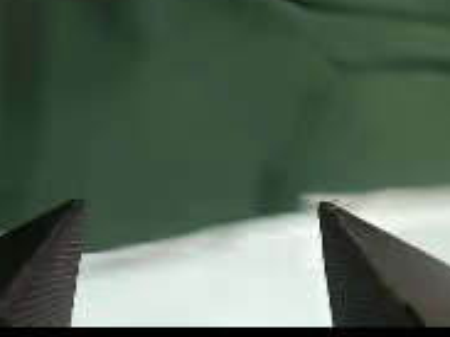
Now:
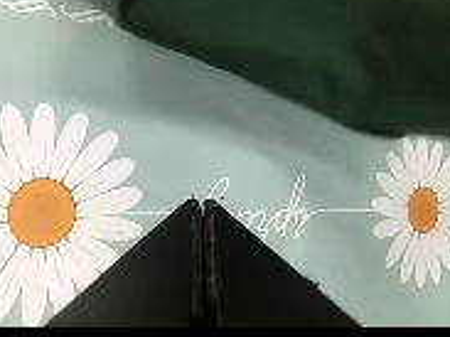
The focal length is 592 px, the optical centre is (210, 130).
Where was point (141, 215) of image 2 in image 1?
out of view
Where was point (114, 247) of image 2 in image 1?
out of view
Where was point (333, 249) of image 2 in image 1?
out of view
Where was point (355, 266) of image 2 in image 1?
out of view
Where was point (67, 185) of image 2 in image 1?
out of view
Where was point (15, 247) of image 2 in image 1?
out of view
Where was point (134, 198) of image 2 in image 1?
out of view
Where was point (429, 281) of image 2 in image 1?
out of view
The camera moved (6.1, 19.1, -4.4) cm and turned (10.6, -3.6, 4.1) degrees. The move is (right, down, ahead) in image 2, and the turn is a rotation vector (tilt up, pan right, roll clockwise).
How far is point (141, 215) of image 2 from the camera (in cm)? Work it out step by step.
Same point in image 1: out of view, so can't triangulate
Depth by eye ≈ 35.5 cm
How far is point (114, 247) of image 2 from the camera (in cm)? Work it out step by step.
Same point in image 1: out of view, so can't triangulate
Depth by eye ≈ 34.6 cm
